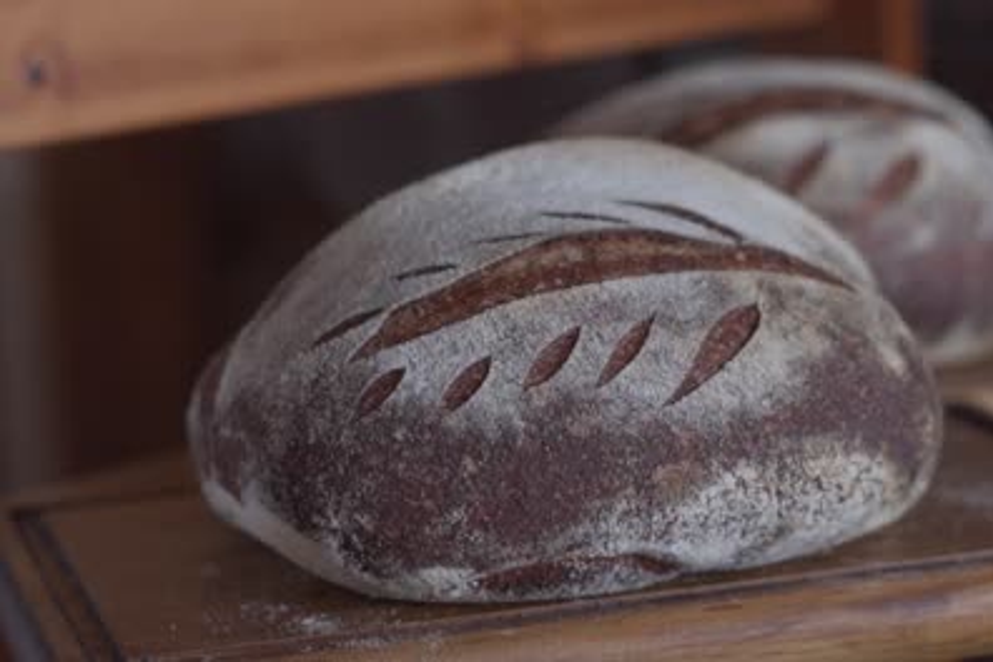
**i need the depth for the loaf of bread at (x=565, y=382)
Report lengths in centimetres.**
121.1

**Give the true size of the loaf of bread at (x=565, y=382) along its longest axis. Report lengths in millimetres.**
240

